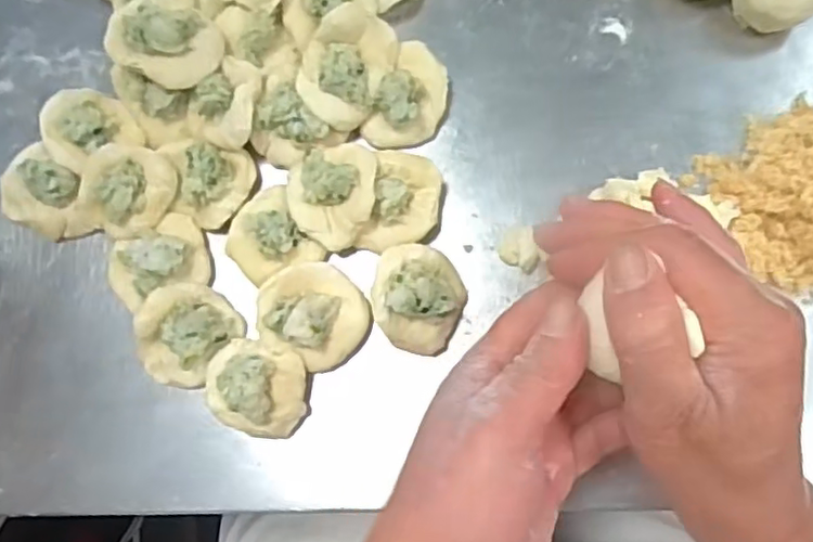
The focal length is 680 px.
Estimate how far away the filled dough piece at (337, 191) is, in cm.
37.0
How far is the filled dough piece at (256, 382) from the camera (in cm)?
36.5
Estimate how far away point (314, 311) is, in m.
0.356
